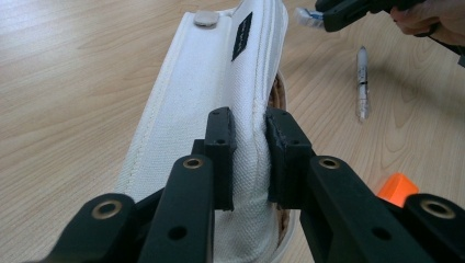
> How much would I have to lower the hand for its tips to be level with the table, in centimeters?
about 8.2 centimeters
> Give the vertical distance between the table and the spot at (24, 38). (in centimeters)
about 0.0 centimeters
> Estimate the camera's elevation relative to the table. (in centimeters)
about 17.1 centimeters
